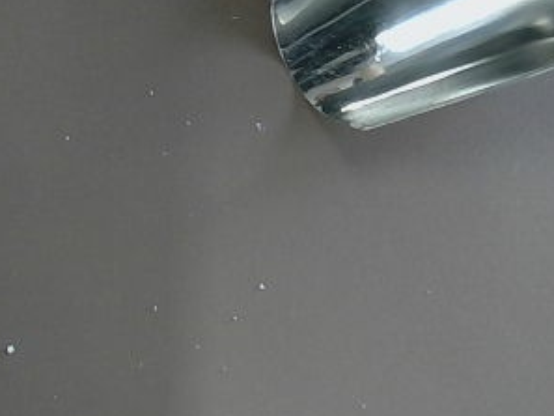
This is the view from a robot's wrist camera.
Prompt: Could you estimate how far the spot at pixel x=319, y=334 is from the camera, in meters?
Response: 0.342 m

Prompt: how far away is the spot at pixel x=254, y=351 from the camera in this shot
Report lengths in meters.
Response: 0.343 m

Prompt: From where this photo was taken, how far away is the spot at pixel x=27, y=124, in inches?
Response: 13.5 in

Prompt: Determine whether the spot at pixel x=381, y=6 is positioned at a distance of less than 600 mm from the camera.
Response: yes

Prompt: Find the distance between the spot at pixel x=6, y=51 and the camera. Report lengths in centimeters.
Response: 34.2 cm

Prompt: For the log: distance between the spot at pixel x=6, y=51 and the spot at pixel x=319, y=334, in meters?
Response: 0.168 m

